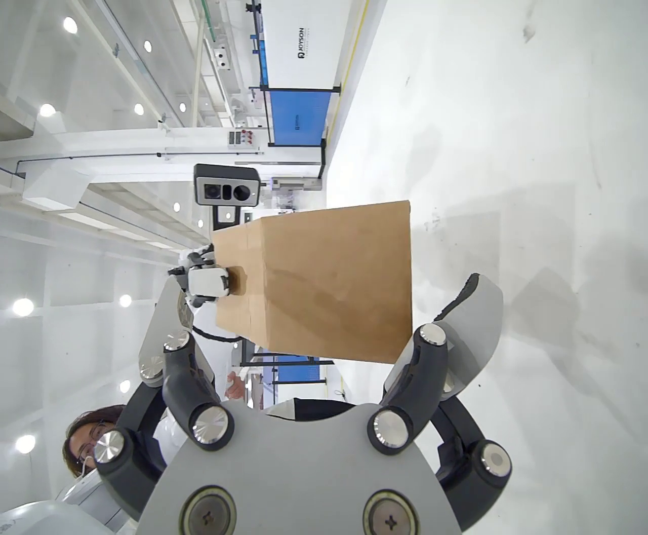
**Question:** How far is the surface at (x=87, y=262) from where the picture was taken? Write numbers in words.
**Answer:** three hundred seventy-three centimetres

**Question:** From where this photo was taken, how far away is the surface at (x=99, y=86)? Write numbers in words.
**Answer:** three hundred thirty-five centimetres

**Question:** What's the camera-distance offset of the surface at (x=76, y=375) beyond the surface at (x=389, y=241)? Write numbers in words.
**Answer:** three hundred thirty-two centimetres

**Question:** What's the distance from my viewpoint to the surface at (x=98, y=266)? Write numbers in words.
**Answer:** three hundred eighty-seven centimetres

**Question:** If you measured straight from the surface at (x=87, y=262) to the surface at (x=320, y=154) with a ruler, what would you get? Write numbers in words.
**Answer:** four hundred one centimetres

